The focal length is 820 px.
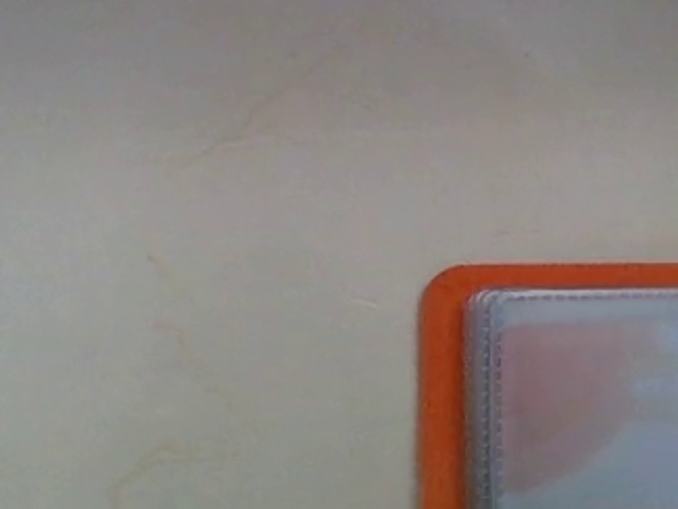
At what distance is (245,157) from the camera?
141 mm

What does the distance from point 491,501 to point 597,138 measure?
0.067 m

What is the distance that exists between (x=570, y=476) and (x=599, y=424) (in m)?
0.011

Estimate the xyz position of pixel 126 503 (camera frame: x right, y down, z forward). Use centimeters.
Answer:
(-3.5, 4.1, 13.5)

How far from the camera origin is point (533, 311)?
144 mm

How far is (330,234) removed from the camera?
0.142 m

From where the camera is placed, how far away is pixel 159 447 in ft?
0.448

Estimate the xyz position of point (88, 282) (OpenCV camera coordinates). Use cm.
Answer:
(-4.2, 0.5, 13.7)

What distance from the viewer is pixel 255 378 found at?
139mm

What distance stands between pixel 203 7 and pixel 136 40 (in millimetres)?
13

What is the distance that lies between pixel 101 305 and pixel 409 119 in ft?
0.202

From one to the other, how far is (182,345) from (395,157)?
0.049 metres

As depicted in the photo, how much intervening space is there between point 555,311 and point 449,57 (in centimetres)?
4.9

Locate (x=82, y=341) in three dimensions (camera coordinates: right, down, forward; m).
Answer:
(-0.043, 0.014, 0.136)

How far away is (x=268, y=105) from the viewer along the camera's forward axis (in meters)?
0.142

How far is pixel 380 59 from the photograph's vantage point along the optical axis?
14.5 cm

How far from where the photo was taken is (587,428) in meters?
0.144

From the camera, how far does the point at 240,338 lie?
0.139m
